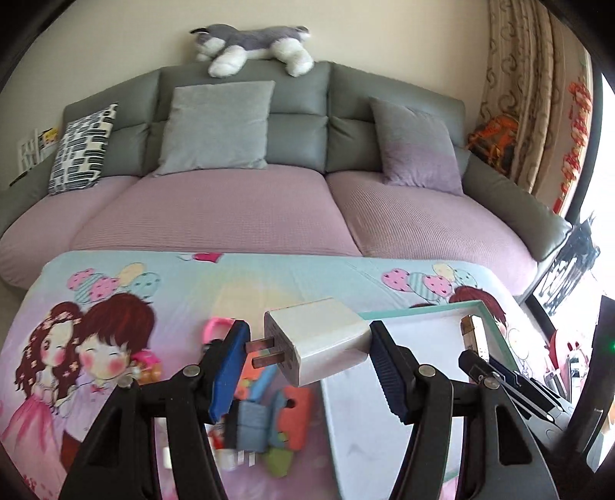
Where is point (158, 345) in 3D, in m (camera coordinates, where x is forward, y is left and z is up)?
(0.244, 0.187, -0.102)

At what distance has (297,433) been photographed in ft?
0.610

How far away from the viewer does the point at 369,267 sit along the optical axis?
40.9 cm

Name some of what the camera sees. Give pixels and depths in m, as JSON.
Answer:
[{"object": "sofa", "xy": [231, 208], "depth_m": 0.523}, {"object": "cartoon-print cloth", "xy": [115, 327], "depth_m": 0.243}, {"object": "teal-rimmed white tray", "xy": [423, 312], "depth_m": 0.306}, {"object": "white wall charger", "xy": [321, 340], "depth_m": 0.100}]

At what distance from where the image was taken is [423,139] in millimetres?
747

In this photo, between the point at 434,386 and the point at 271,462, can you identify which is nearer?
the point at 434,386

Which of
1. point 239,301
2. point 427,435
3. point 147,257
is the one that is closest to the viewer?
point 427,435

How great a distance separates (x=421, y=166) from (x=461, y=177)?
0.417 m

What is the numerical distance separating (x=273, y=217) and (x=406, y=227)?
31.9 cm

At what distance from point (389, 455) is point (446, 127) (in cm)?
118.3

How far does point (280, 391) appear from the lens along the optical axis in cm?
21.8

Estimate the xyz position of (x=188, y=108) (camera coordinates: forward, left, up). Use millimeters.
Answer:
(631, 422, 559)

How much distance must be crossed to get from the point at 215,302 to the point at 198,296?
3.0 cm

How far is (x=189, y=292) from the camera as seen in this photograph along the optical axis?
318 millimetres

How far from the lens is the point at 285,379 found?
24.5 centimetres

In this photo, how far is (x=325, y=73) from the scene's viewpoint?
0.780m

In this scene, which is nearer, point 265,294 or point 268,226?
point 265,294

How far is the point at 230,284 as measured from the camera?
34.2cm
